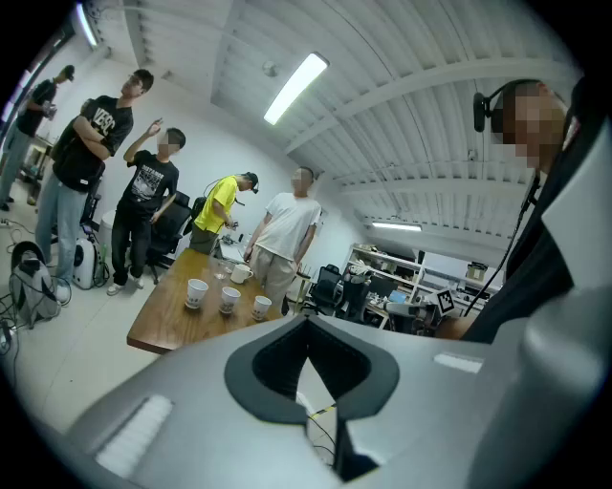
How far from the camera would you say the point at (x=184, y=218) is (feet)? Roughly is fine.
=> 6 feet.
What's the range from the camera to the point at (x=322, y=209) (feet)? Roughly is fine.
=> 10 feet.
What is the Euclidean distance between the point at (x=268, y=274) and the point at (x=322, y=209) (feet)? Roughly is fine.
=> 7 feet.
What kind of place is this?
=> It's an indoor workshop or lab with white walls, a ribbed white ceiling and strip lights.
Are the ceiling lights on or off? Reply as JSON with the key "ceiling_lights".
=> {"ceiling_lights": "on"}
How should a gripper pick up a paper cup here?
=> Grip its sides gently, without crushing it.
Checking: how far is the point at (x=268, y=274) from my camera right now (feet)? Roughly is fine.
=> 4 feet.
